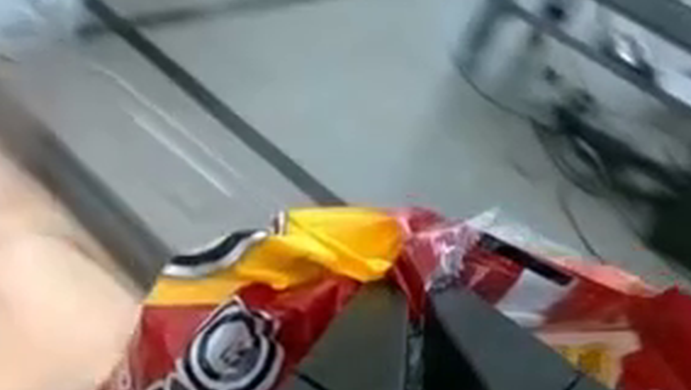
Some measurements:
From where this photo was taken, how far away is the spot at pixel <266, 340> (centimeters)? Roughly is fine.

~11 cm

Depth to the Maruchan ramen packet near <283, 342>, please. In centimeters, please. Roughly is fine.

~11 cm

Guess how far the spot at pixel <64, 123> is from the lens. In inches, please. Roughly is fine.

~19 in

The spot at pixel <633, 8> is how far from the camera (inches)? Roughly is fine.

~96 in

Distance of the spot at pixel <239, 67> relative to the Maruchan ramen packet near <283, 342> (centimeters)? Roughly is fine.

~237 cm

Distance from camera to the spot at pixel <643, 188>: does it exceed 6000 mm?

nope

